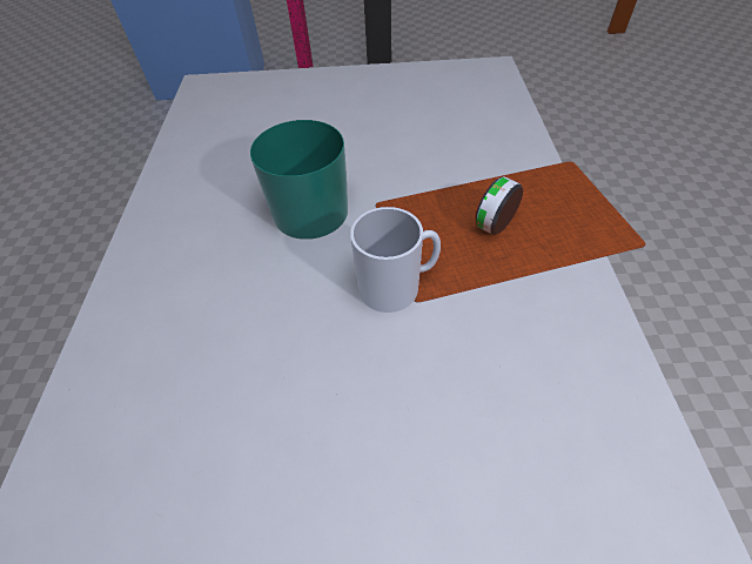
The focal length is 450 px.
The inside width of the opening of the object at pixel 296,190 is 13.5 cm.
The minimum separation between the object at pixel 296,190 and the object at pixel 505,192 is 20.5 cm.
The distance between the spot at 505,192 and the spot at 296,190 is 30.1 cm.
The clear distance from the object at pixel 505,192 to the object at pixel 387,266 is 10.0 cm.
